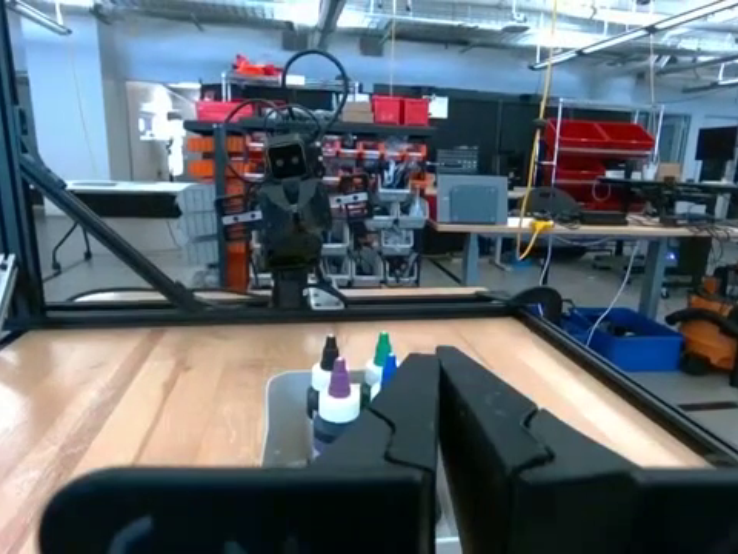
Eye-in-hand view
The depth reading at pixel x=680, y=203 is 3.39 m.
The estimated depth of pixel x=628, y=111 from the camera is 5.11 m.
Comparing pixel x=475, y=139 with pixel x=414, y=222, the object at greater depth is pixel x=475, y=139.
